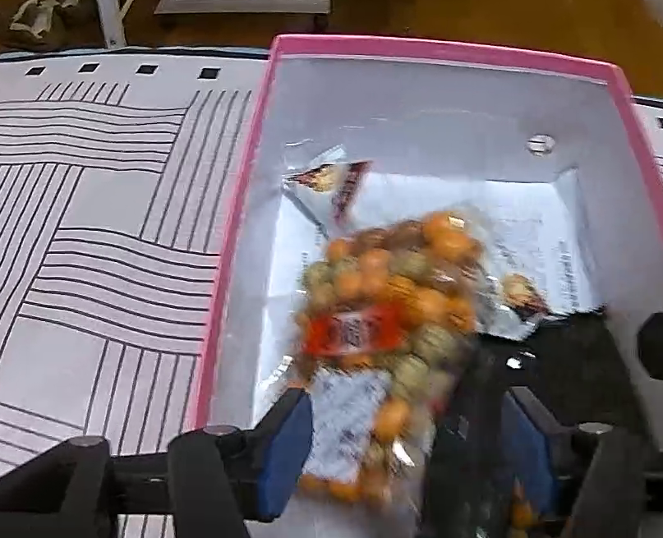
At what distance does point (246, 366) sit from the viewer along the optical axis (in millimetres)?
294

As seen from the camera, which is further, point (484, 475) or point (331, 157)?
point (331, 157)

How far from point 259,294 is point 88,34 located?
1.153 meters

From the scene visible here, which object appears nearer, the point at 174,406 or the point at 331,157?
the point at 174,406

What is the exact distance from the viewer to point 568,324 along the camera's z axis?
32.2 centimetres

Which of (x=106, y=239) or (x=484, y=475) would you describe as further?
(x=106, y=239)

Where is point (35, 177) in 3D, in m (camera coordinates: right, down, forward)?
(-0.216, -0.064, 0.404)

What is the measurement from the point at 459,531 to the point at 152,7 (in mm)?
1254

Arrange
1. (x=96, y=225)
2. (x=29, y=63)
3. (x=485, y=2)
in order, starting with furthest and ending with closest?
(x=485, y=2) → (x=29, y=63) → (x=96, y=225)

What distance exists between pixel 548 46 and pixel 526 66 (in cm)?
107.0

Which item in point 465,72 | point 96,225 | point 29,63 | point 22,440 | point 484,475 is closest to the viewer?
point 484,475

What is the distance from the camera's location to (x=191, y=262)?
36.9cm

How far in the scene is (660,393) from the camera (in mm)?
261

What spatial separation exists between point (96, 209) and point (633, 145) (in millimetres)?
335

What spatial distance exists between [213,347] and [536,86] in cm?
24.7

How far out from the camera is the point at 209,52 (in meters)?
0.500

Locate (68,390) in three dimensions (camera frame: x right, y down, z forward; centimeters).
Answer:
(-14.7, 6.7, 31.3)

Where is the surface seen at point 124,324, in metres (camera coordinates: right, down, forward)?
(-0.120, 0.032, 0.340)

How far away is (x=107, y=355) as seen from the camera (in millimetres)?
327

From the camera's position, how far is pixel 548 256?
0.378 metres

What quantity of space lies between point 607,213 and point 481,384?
15.2cm

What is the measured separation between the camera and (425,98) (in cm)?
35.9

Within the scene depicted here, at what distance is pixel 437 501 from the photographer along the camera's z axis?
22.9cm
